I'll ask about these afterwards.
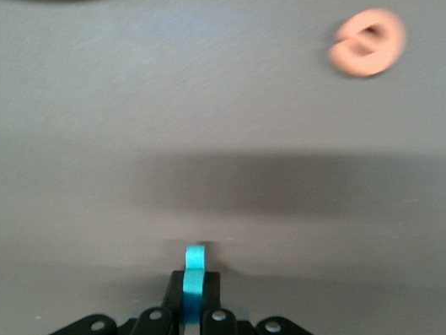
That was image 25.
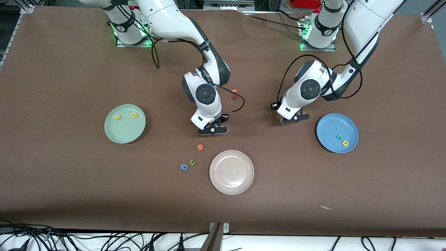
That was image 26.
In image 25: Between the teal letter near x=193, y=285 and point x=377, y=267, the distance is 9 centimetres.
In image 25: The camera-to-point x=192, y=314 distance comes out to 13 centimetres.
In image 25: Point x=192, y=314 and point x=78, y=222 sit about 7 centimetres from each other.
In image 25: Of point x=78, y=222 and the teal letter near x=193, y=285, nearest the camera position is the teal letter near x=193, y=285.
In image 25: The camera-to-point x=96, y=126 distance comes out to 16 centimetres.
